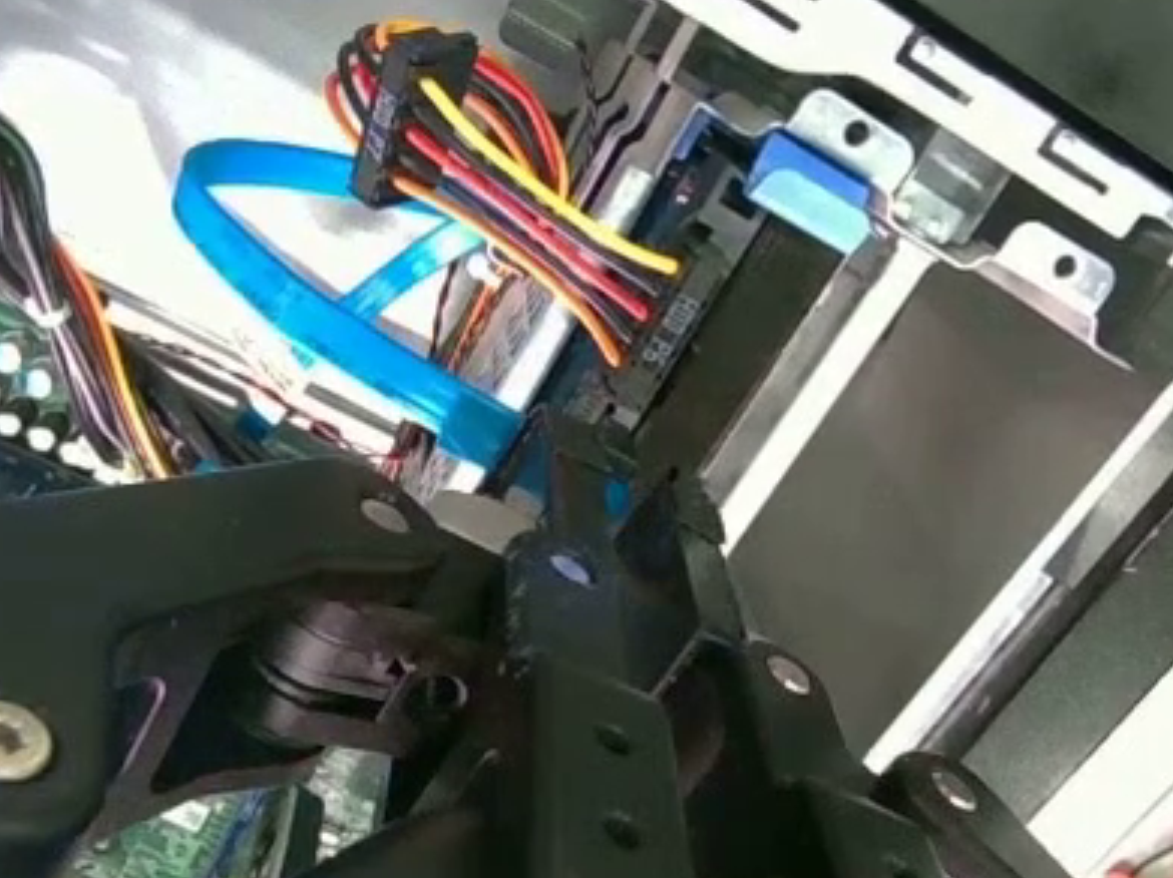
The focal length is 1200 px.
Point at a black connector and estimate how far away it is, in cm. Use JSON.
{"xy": [416, 55], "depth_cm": 16.1}
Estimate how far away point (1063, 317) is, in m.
0.18
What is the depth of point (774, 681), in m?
0.12
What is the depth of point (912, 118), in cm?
15.7
